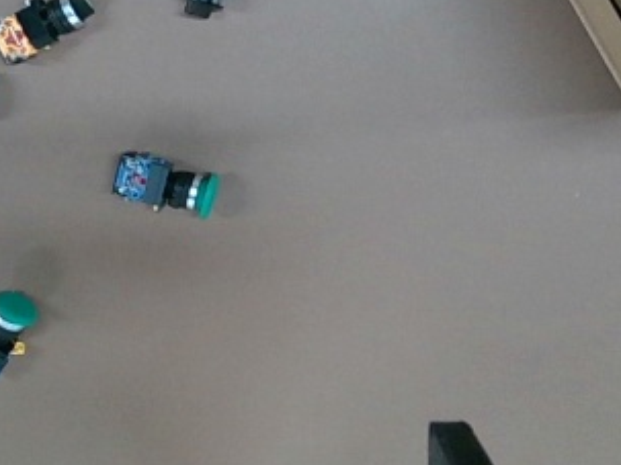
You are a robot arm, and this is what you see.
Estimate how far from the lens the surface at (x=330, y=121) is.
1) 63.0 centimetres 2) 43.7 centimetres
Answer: 1
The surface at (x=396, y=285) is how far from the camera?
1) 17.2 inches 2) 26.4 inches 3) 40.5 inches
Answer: 2
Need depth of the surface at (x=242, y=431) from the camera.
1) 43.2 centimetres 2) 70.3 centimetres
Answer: 2
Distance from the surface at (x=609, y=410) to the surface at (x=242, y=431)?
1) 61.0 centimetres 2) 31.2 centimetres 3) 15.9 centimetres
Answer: 2
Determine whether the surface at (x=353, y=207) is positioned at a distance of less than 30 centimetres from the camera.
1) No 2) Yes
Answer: 1
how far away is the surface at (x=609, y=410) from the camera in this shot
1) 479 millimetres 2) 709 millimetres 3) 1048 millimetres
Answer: 2
